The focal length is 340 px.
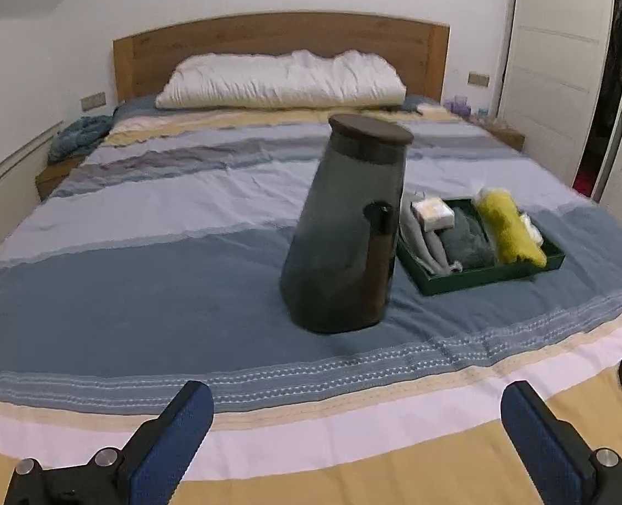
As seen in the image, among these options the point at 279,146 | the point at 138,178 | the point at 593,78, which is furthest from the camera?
the point at 593,78

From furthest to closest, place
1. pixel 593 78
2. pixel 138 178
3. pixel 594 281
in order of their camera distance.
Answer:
1. pixel 593 78
2. pixel 138 178
3. pixel 594 281

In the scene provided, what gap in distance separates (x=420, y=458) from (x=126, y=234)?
0.568m

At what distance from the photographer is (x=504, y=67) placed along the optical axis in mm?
1599

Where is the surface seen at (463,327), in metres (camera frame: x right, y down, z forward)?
(0.182, 0.088, 0.370)

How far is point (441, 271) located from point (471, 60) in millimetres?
1779

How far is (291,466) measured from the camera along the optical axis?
24.6cm

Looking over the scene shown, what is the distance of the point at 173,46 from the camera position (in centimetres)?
136.0

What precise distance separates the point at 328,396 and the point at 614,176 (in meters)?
1.631

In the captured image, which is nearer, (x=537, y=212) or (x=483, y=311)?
(x=483, y=311)

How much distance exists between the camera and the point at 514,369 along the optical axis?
31.4 cm

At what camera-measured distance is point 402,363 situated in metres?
0.332

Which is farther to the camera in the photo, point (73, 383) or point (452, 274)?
point (452, 274)

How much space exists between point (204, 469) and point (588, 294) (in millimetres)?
582

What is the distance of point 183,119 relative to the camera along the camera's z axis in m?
1.179

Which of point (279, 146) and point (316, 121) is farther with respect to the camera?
point (316, 121)

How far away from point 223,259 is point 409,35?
1633 millimetres

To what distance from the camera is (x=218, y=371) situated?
328mm

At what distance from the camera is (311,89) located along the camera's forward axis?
1.220 m

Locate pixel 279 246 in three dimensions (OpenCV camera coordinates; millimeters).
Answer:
(-47, -9, 506)

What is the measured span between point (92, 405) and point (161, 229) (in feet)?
1.118

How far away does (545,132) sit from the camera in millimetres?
1425

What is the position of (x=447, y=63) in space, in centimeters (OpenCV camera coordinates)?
(71.8, -109.1, 159.3)
